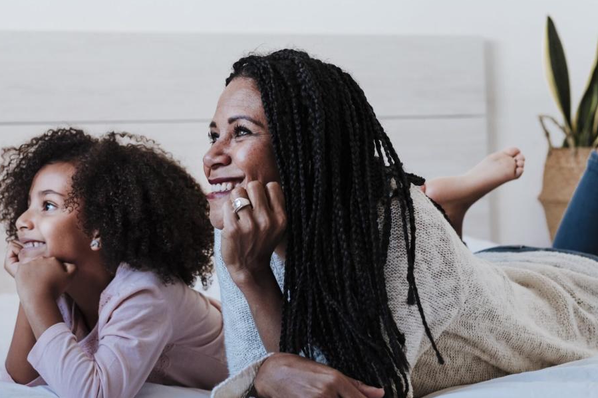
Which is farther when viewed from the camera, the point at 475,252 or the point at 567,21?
the point at 567,21

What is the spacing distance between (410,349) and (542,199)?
6.31 feet

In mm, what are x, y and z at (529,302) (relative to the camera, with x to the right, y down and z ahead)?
(334, 150, 1079)

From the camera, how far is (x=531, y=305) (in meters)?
1.07

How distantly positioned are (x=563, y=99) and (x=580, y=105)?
7 centimetres

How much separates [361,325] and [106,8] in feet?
6.35

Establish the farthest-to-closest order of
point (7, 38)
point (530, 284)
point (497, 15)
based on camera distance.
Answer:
point (497, 15)
point (7, 38)
point (530, 284)

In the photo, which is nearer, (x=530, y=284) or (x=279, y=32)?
(x=530, y=284)

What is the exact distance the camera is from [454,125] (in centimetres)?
267

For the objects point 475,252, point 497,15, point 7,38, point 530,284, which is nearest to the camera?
point 530,284

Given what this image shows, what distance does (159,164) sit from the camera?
120 centimetres

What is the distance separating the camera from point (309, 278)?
2.85 ft

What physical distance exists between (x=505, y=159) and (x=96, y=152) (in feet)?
2.71

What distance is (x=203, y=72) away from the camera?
247cm

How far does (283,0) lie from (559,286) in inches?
68.6

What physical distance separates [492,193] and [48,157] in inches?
75.8

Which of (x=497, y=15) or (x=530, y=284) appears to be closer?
(x=530, y=284)

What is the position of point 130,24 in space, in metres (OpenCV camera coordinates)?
(-0.55, -0.57, 2.50)

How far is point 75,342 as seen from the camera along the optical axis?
1012mm

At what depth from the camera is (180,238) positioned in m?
1.16

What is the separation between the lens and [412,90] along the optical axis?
8.65 feet

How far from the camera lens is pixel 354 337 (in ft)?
2.77

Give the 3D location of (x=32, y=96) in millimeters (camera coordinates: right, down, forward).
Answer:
(-817, -317, 2354)
